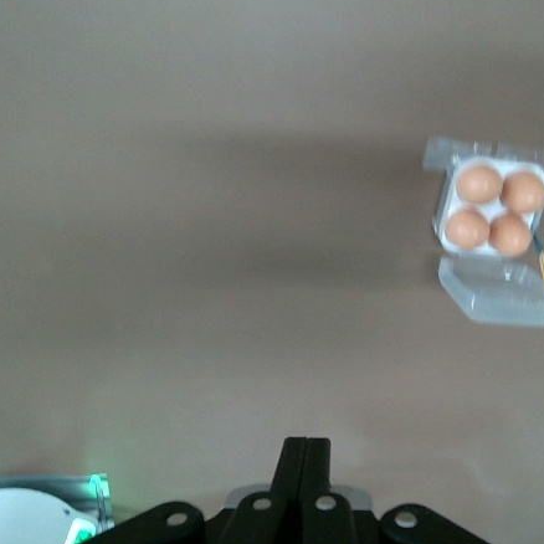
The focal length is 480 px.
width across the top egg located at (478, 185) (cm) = 4.3
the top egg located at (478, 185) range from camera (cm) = 45.9
